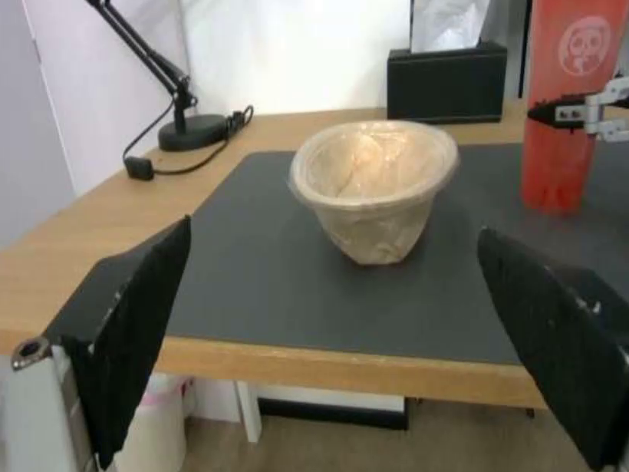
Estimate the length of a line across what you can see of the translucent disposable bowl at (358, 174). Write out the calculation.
True size ≈ 13.8 cm
Opposite edges: (302, 145), (430, 212)
Size in the image = √((430 - 302)² + (212 - 145)²) = 144 px
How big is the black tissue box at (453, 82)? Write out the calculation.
True size ≈ 19.6 cm
Opposite edges: (387, 82), (504, 82)
Size in the image = 504 - 387 = 117 px
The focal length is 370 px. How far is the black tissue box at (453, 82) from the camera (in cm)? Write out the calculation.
Depth = focal length · true size / size in the image = 370 · 19.6 / 117 = 62.0 cm
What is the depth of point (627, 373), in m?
0.07
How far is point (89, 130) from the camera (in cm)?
98.9
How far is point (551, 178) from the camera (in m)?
0.38
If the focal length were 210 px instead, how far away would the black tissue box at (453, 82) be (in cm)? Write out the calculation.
Depth = focal length · true size / size in the image = 210 · 19.6 / 117 = 35.2 cm
